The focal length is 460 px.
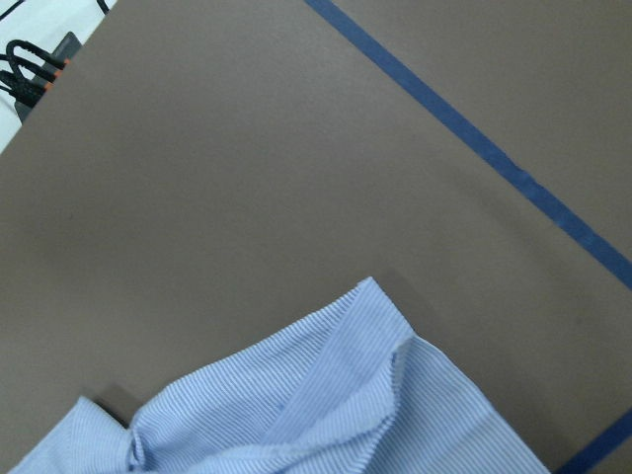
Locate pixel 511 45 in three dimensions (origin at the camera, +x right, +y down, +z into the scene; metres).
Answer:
(0.106, -0.104, 0.249)

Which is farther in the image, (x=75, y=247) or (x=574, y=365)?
(x=75, y=247)

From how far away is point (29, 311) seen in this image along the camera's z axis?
32.3 centimetres

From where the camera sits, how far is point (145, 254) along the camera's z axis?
301mm

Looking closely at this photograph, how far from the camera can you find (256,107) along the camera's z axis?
0.934ft

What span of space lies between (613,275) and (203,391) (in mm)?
239

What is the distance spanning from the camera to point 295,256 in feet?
0.90

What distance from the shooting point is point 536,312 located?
0.24 m

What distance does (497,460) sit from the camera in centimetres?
23.6

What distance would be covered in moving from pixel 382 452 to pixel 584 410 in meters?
0.11

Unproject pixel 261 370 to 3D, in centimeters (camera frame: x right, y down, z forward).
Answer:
(-3.4, 8.1, 27.5)

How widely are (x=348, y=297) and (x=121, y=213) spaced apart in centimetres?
16.4

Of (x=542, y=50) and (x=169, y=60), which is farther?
(x=169, y=60)

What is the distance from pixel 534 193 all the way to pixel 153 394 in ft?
0.85

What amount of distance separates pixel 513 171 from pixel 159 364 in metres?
0.24

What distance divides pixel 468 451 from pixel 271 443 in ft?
0.37

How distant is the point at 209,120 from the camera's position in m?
0.29

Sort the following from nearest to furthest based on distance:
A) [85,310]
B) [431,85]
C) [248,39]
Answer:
[431,85] < [248,39] < [85,310]

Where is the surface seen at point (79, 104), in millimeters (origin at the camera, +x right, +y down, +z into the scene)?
(-166, -92, 318)

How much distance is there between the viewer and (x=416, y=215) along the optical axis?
258 mm

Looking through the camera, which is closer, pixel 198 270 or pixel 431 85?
pixel 431 85

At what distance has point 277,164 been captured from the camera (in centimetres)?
28.0

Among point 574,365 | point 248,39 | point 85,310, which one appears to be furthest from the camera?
point 85,310
